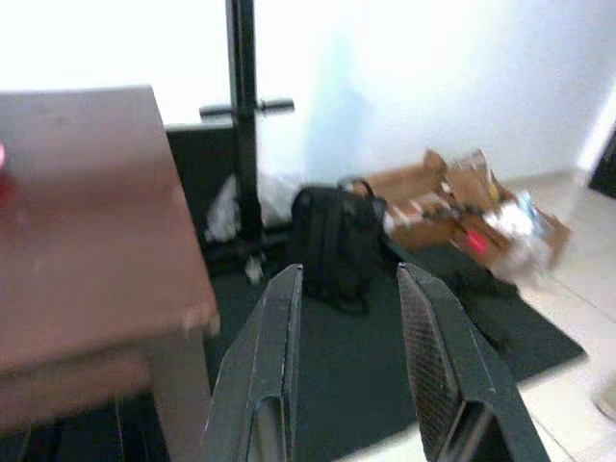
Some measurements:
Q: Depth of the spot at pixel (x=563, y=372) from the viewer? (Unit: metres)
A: 1.008 m
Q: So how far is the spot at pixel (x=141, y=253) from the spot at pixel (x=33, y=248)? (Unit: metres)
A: 0.087 m
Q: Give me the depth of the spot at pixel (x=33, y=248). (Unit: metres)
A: 0.304 m
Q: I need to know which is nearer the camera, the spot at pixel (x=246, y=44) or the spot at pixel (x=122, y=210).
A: The spot at pixel (x=122, y=210)
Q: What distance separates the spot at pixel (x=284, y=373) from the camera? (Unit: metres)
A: 0.068 m
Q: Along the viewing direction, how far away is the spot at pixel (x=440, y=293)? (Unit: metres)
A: 0.087 m
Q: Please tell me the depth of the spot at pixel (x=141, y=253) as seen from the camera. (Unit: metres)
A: 0.304 m
